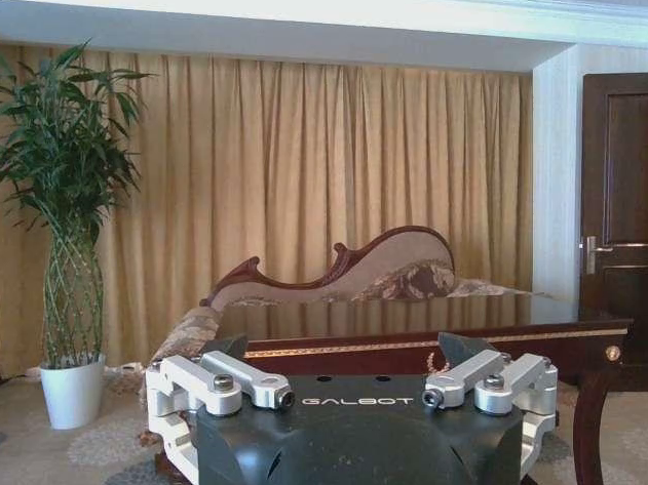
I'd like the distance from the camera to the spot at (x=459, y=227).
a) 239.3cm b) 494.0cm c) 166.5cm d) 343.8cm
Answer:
d) 343.8cm
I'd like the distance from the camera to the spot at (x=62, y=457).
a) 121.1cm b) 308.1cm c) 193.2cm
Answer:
c) 193.2cm
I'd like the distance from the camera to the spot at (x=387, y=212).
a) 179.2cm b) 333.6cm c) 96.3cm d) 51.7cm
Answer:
b) 333.6cm
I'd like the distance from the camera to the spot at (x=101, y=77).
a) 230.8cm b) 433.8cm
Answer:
a) 230.8cm
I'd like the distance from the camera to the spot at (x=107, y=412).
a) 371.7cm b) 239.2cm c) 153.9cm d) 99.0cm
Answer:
b) 239.2cm
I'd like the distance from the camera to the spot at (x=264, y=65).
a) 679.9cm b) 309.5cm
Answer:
b) 309.5cm
